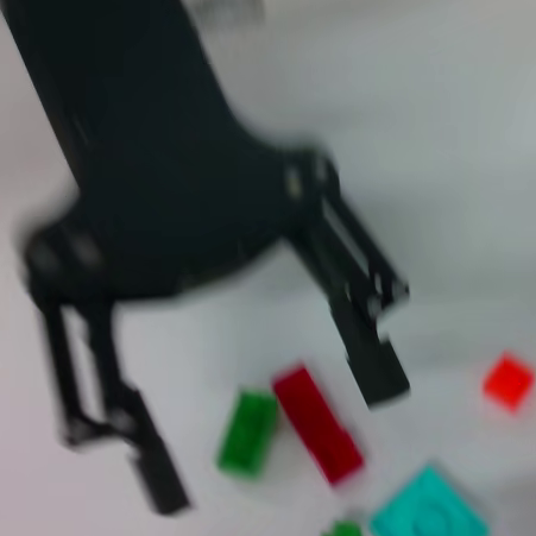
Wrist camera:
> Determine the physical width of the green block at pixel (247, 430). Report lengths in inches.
0.7in
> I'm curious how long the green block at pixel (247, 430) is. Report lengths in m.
0.034m
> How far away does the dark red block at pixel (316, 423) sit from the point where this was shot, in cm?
28.8cm
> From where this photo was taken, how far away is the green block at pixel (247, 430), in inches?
11.2in
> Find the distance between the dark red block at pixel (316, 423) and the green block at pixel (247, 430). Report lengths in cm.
2.7cm
